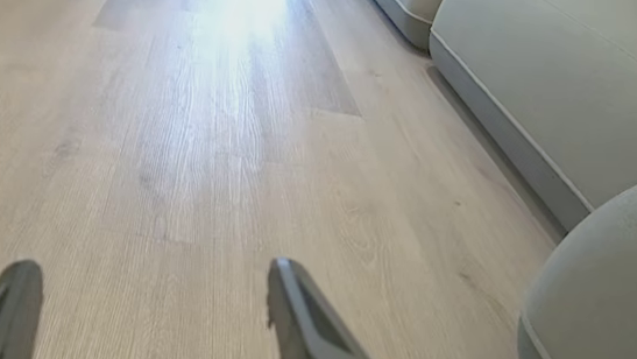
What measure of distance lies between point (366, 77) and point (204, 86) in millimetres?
518

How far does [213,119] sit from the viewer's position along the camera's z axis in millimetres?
1256

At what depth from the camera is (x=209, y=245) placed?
2.903 ft

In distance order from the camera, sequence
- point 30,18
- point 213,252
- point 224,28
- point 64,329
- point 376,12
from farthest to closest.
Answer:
point 376,12 → point 224,28 → point 30,18 → point 213,252 → point 64,329

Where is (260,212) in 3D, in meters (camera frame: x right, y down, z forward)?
(-0.102, 0.057, 0.998)

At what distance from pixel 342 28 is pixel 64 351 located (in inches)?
65.66

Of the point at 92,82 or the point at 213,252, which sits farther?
the point at 92,82

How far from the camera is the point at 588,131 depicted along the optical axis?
3.685 feet

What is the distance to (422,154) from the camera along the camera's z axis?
1367 millimetres

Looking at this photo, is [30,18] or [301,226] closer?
[301,226]

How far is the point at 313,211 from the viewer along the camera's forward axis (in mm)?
1053

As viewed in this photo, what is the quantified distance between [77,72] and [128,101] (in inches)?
7.00

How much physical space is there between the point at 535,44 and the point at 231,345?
0.968 meters

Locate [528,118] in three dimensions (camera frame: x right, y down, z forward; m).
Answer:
(0.412, -0.123, 1.303)

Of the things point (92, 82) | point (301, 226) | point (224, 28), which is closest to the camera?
point (301, 226)

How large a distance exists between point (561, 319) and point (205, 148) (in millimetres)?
693

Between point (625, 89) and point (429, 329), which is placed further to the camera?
point (625, 89)

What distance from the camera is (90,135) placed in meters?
1.057

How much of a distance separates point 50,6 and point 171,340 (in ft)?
4.332

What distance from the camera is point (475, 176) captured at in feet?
4.400

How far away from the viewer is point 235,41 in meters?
1.714

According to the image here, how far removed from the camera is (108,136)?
106.9cm

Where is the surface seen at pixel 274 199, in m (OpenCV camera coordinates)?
(-0.082, 0.036, 1.043)
